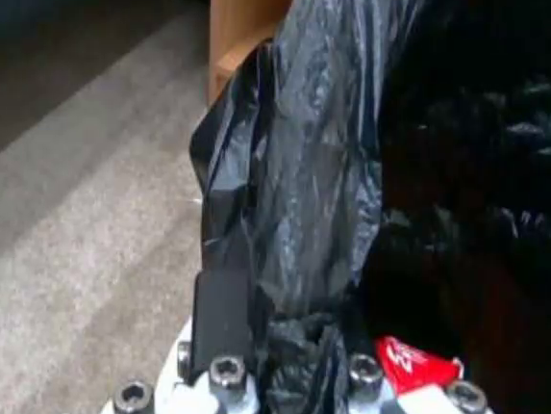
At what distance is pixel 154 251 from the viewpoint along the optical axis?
0.600 metres

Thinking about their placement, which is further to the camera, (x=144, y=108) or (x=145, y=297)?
(x=144, y=108)

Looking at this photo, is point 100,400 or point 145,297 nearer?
point 100,400

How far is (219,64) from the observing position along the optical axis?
2.569 feet

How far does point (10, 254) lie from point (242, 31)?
1.545ft

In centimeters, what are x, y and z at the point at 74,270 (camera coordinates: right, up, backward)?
(-25.4, -5.9, -56.6)

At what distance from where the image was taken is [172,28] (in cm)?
101.3

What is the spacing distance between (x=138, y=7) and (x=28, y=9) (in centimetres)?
53.5

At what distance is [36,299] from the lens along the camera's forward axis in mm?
529

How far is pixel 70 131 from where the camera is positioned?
2.448ft

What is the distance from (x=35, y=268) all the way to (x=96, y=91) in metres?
0.342

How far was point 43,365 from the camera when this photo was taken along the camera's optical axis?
0.477 meters

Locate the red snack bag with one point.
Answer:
(414, 363)

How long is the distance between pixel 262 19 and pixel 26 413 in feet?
2.131

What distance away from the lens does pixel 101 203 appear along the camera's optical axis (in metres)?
0.648

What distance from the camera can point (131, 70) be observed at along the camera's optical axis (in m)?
0.883

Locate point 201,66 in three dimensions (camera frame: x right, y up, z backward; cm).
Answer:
(-14.6, 20.2, -91.6)

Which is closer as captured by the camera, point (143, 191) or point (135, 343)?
point (135, 343)
